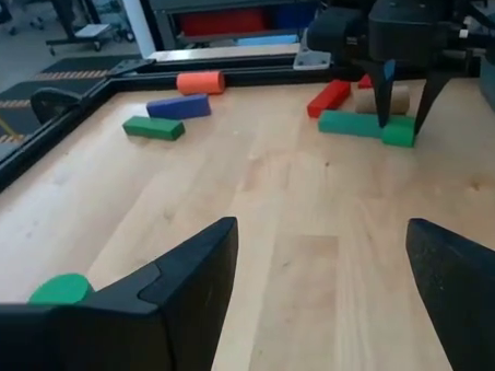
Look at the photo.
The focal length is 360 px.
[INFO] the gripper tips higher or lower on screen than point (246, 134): lower
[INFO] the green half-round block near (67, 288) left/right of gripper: left
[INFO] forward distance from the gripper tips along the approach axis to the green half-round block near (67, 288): 6 centimetres
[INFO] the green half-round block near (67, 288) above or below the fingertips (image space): below
